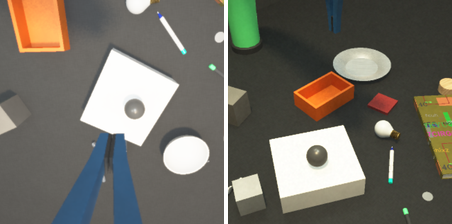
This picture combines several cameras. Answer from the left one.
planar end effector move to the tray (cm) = 15.8 left; 9.6 up
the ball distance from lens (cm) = 32.5
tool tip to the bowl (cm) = 39.2
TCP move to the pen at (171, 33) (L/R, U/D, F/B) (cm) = 9.2 right; 6.0 up; 28.1 forward
